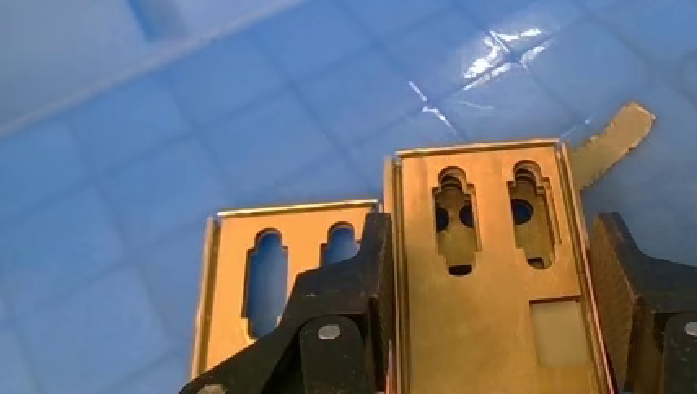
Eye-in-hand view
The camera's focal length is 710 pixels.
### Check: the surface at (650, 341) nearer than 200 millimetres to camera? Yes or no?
yes

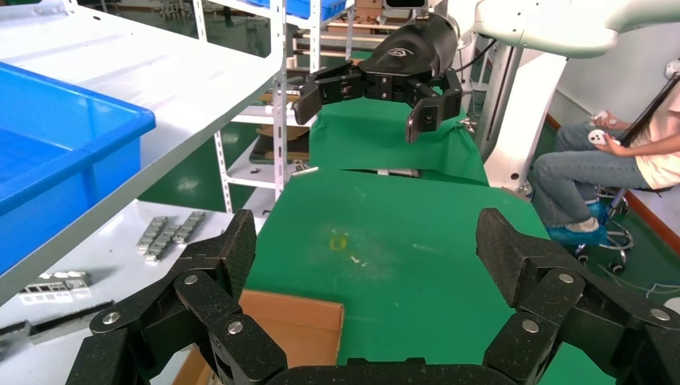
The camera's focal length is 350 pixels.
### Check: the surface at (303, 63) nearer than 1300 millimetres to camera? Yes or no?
no

